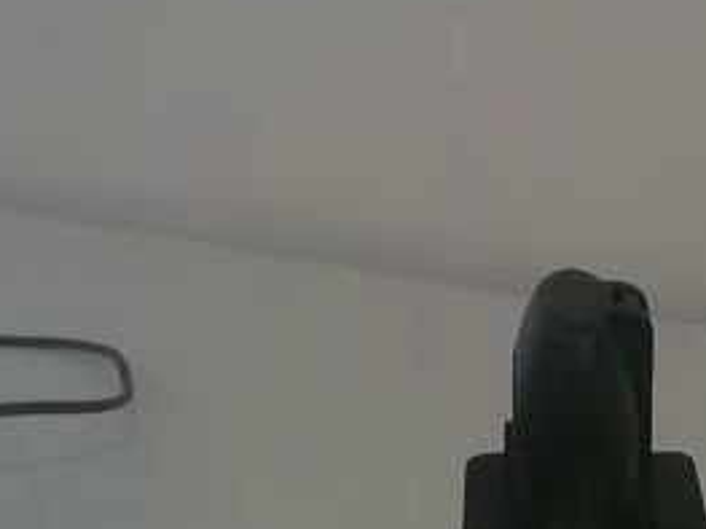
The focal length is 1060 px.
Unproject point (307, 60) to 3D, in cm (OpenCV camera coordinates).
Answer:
(-2.4, -11.7, 61.7)

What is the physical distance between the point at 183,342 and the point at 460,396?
0.485 ft

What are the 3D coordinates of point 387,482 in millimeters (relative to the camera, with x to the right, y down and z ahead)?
(15, 88, 430)

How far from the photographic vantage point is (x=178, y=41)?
0.652m

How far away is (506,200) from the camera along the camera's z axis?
1.964ft

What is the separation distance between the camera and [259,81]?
25.18 inches

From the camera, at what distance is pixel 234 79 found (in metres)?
0.646

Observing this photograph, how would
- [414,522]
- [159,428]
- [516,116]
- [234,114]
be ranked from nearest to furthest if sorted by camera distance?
[414,522]
[159,428]
[516,116]
[234,114]

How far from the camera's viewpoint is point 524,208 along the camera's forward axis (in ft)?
1.954

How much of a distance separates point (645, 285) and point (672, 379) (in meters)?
0.104

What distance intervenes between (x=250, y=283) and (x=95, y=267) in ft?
0.317

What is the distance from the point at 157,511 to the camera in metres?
0.423

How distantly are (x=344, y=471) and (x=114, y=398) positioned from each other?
0.119 meters

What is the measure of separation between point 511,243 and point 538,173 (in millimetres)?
48

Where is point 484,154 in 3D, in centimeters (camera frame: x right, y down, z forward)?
(7.5, -6.2, 59.3)

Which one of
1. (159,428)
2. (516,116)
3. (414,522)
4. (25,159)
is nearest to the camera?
(414,522)

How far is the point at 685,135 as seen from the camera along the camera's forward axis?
21.02 inches

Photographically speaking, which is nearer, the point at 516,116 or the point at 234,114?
the point at 516,116

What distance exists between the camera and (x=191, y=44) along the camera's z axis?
648 millimetres

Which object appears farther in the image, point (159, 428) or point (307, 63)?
point (307, 63)

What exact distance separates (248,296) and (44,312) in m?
0.104

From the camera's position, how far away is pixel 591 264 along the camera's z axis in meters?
0.591

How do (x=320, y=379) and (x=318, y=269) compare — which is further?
(x=318, y=269)
